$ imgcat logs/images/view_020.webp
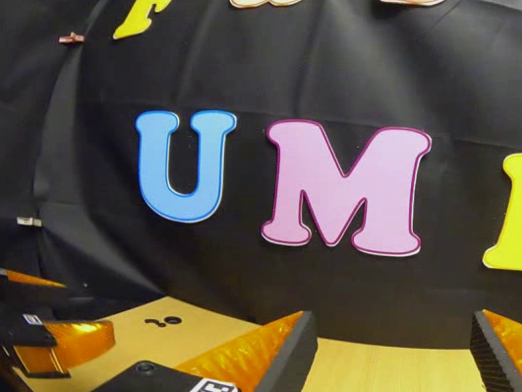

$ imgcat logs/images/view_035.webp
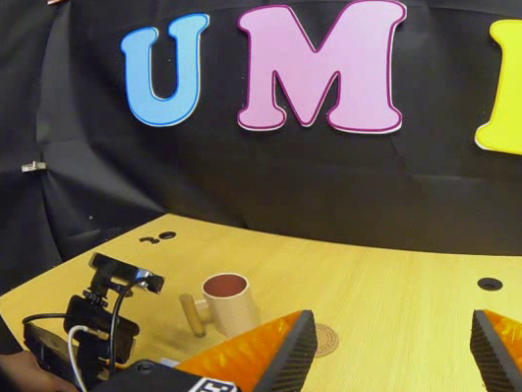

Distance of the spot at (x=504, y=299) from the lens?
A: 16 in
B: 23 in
A
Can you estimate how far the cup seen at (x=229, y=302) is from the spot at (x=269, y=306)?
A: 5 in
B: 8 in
A
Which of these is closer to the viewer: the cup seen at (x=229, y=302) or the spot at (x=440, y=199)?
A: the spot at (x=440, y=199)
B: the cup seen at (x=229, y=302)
B
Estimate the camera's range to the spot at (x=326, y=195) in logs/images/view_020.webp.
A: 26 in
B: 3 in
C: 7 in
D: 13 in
A
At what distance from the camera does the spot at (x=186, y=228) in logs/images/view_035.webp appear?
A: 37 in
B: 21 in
A
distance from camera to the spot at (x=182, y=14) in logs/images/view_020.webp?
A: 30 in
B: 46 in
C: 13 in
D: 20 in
A
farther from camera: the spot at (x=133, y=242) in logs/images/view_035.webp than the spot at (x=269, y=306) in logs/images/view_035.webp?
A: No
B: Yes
B
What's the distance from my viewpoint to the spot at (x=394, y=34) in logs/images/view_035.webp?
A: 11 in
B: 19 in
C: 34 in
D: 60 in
B
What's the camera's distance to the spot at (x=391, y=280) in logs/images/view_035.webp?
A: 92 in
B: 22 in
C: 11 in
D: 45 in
B
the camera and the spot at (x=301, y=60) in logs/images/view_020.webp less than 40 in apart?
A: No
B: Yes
B
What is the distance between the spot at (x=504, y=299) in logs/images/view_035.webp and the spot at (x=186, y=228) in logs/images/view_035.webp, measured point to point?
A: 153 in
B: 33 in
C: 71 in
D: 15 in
B
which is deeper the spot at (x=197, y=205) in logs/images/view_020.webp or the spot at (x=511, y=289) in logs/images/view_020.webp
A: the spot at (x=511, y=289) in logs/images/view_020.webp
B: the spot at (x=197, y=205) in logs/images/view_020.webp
B
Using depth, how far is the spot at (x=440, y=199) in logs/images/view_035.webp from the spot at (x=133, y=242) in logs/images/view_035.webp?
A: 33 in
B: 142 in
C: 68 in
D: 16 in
A
